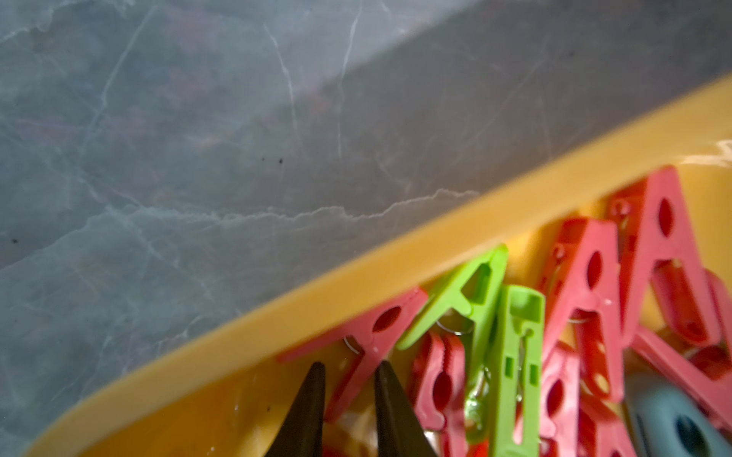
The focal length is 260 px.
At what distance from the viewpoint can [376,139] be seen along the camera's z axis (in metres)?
0.098

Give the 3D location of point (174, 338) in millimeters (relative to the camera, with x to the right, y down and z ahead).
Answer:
(-73, 41, 104)

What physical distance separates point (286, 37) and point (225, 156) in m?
0.050

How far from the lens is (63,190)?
10.5 centimetres

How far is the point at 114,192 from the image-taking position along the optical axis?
10.4cm

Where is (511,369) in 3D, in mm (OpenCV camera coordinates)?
(45, 38, 74)

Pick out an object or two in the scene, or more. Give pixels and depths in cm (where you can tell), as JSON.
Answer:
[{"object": "red clothespin", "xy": [372, 336], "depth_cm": 8.5}, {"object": "box wall", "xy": [357, 269]}]

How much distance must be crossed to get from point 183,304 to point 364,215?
80mm

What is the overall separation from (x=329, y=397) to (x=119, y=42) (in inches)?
6.10

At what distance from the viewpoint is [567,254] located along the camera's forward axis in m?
0.080

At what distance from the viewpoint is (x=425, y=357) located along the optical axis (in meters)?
0.085

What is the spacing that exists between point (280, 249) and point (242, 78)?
0.213 ft

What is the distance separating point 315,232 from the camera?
0.100m

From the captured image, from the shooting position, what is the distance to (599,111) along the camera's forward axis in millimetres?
94

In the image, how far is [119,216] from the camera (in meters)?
0.104
